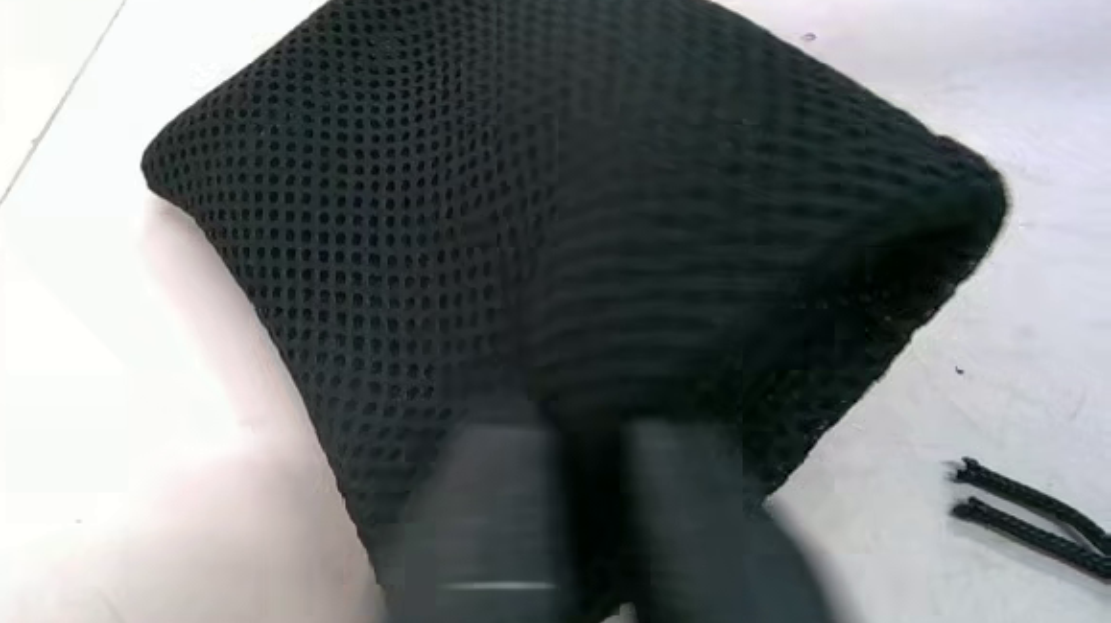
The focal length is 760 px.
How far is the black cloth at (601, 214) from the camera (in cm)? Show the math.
Real span ~ 9.0 cm
Endpoints: (302, 389), (839, 75)
Apparent span = sqrt((839 - 302)**2 + (389 - 75)**2) = 622 px
Distance from the camera = focal length * real span / apparent span = 760 * 9.0 / 622 = 11.0 cm
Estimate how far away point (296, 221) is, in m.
0.13
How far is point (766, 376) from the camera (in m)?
0.09
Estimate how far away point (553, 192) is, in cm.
10.5
